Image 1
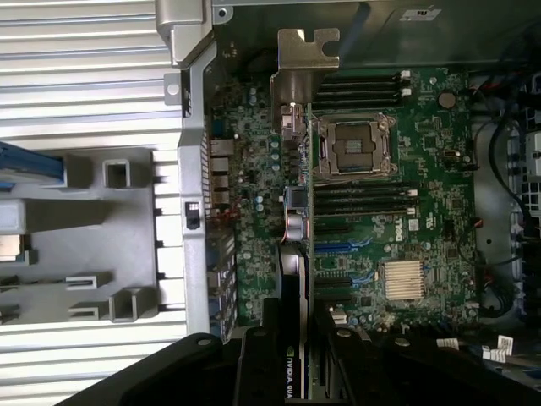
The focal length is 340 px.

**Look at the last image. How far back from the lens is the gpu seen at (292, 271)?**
From the lens, the gpu seen at (292, 271) is about 15.0 centimeters away.

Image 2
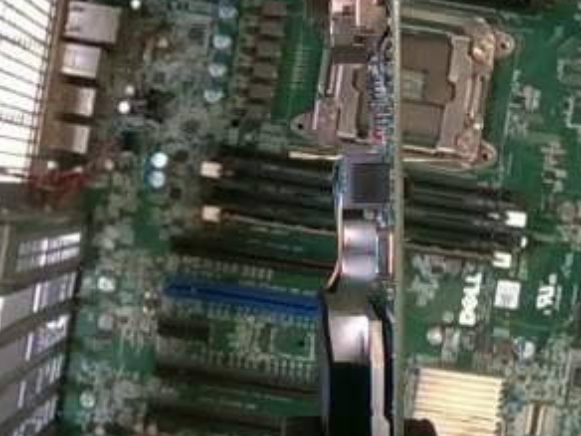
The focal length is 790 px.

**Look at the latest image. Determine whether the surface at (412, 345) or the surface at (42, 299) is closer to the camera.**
Between the surface at (42, 299) and the surface at (412, 345), the nearer to the camera turns out to be the surface at (42, 299).

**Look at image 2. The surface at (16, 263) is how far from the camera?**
The surface at (16, 263) sits 29.6 centimeters from the camera.

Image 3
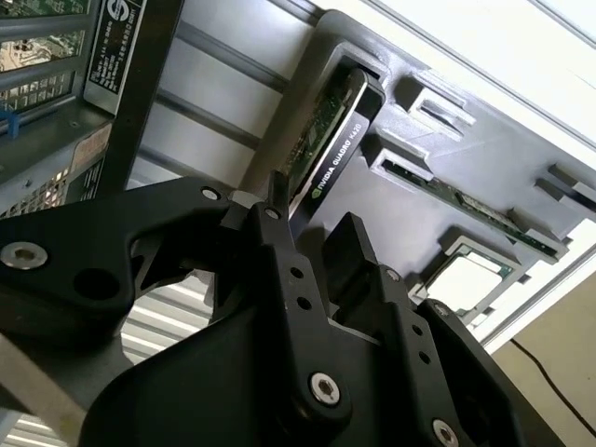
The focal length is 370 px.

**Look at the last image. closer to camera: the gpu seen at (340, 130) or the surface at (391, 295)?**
Of the gpu seen at (340, 130) and the surface at (391, 295), the camera is closer to the surface at (391, 295).

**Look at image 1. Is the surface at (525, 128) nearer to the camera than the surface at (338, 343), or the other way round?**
Comparing how far the surface at (338, 343) and the surface at (525, 128) are from the camera, the nearer is the surface at (338, 343).

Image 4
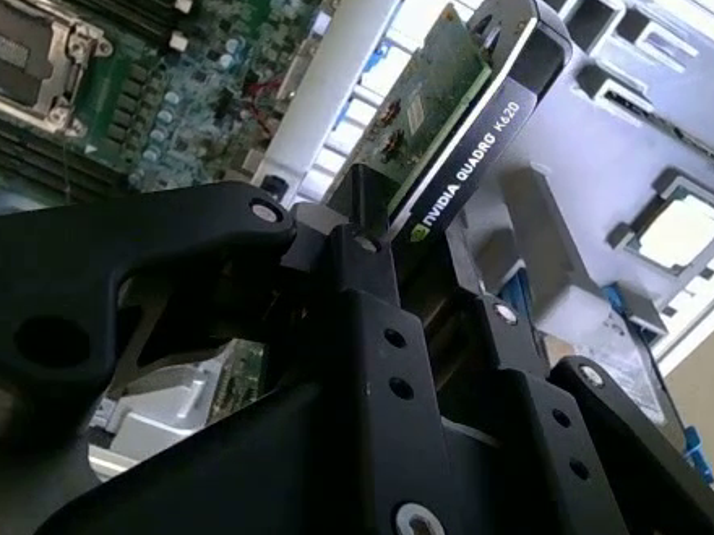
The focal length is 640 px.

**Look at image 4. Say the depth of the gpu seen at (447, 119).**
The camera is separated from the gpu seen at (447, 119) by 12.7 centimeters.

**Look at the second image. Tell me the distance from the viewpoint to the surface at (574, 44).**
The photo places the surface at (574, 44) at a depth of 38.5 centimeters.

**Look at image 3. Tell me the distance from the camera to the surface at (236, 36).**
The range from the camera to the surface at (236, 36) is 19.9 centimeters.

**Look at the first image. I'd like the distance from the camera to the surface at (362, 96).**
The camera's distance to the surface at (362, 96) comes out to 38.6 centimeters.

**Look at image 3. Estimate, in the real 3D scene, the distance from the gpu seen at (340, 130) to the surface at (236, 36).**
Straight-line distance, the gpu seen at (340, 130) to the surface at (236, 36): 9.8 centimeters.

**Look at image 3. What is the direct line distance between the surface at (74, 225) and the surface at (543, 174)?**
Taking depth into account, the surface at (74, 225) and the surface at (543, 174) are 25.7 centimeters apart.

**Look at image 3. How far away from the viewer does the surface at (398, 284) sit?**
The surface at (398, 284) has a depth from the camera of 11.6 centimeters.

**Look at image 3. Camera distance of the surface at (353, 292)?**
The surface at (353, 292) sits 12.2 centimeters from the camera.

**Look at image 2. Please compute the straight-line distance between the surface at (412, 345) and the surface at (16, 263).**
The 3D distance between the surface at (412, 345) and the surface at (16, 263) comes to 19.4 centimeters.

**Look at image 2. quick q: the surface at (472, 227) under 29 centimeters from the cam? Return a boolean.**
false

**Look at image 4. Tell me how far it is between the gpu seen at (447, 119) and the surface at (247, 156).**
Going straight from the gpu seen at (447, 119) to the surface at (247, 156) covers 25.1 centimeters.

